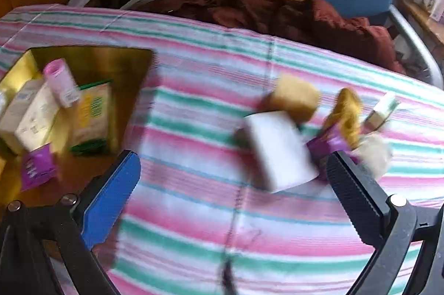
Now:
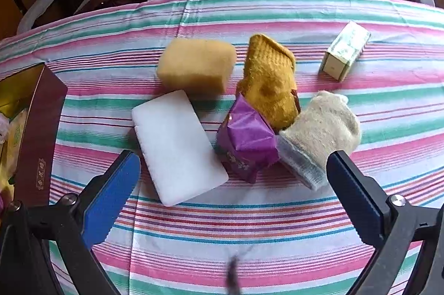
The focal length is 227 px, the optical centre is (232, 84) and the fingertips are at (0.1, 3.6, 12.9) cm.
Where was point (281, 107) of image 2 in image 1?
[352, 136]
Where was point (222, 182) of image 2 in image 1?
[310, 179]
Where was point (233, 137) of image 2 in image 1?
[329, 150]
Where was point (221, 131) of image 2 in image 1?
[312, 145]
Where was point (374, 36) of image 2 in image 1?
[400, 105]
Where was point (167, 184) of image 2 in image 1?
[277, 176]
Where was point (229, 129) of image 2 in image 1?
[327, 144]
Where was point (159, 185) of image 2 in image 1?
[272, 176]
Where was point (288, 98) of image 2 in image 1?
[356, 132]
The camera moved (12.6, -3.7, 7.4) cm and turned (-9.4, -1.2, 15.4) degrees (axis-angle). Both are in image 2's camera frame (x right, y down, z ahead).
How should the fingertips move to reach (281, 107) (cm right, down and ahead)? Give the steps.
In image 1: (352, 136)
Lens distortion: too large to triangulate
Estimated depth: about 18.1 cm
Right of the camera = (x - centre x) * depth / focal length = (281 - 232) * 18.1 / 227 = 3.9 cm
Down from the camera = (y - centre y) * depth / focal length = (107 - 84) * 18.1 / 227 = 1.8 cm
From the fingertips = (right, down, depth) - fingertips = (3.9, 1.8, 18.1) - (0.1, 3.6, 12.9) = (3.8, -1.8, 5.2) cm
Between the fingers? no
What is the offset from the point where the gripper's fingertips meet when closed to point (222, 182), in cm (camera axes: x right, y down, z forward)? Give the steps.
In image 1: (310, 179)
Lens distortion: too large to triangulate
Estimated depth: about 16.7 cm
Right of the camera: about -0.8 cm
Down from the camera: about 7.8 cm
From the fingertips = (right, down, depth) - fingertips = (-0.8, 7.8, 16.7) - (0.1, 3.6, 12.9) = (-0.9, 4.2, 3.8) cm
Between the fingers? no
